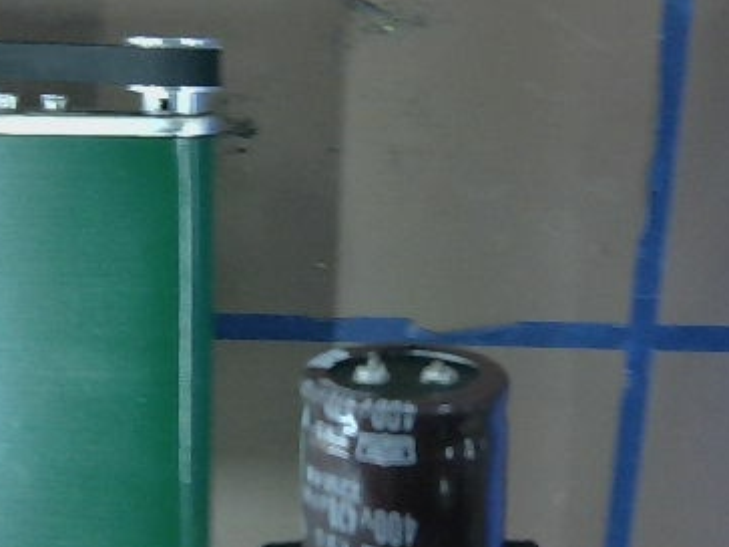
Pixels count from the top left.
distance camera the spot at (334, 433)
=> 133 millimetres.
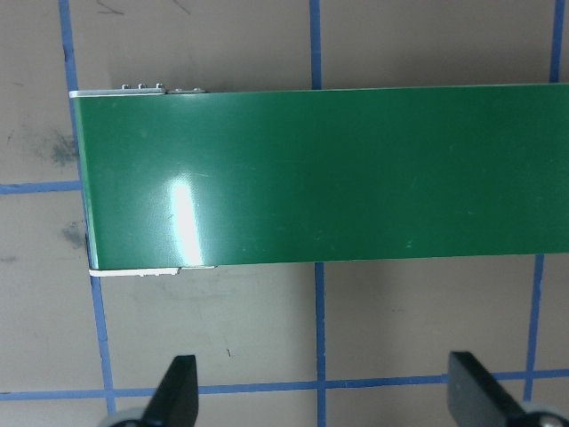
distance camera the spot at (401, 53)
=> 410 millimetres.
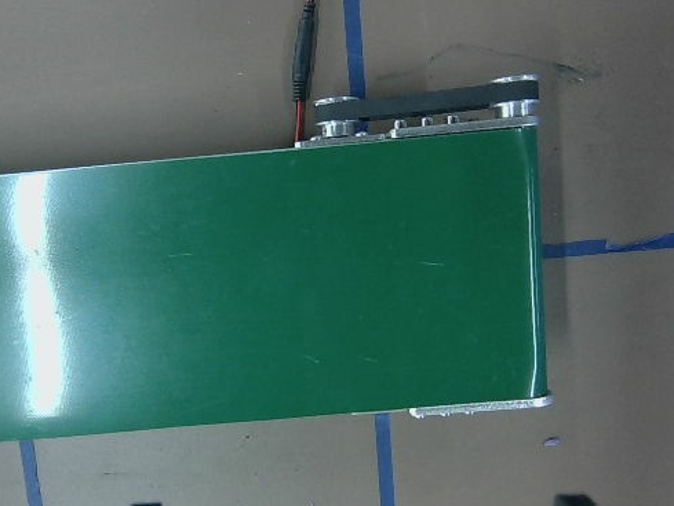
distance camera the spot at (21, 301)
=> 358 millimetres.
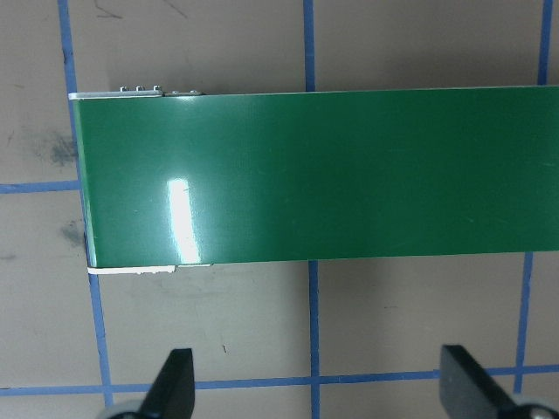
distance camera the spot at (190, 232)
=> 368 millimetres.
